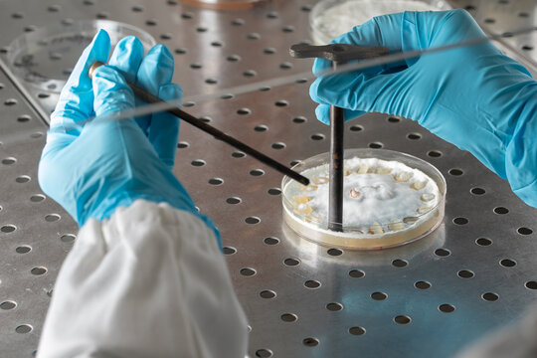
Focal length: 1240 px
1. Is it point <457, 232> or the petri dish lid at <61, 50> that's closer to the camera? Use a full sentence.
Of the two, point <457, 232> and the petri dish lid at <61, 50>, the one nearest the camera is point <457, 232>.
2. Where along the depth axis is point <333, 52>, counting from the camera in millimetres? Tell me briefly.
Point <333, 52> lies at roughly 651 mm from the camera.
3. How far away from the viewer does the metal tool shaft at <214, 132> sit in millimetres? Use a full sentence.
The z-distance from the camera to the metal tool shaft at <214, 132> is 625 mm.
4. From where the camera is, is point <268, 114> the more distant one compared to point <161, 94>?
Yes
5. Estimate depth: the open petri dish at <367, 199>. [millimetres] Use a full sentence.
The camera is separated from the open petri dish at <367, 199> by 707 mm.
